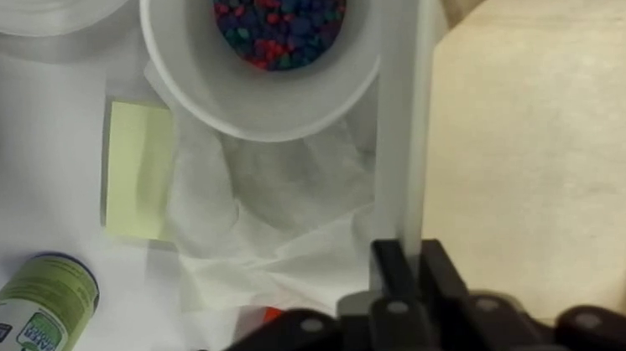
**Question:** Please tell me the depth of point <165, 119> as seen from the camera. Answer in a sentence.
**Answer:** The depth is 319 mm.

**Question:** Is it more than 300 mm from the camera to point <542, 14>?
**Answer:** nope

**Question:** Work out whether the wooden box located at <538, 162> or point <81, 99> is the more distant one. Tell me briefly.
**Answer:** point <81, 99>

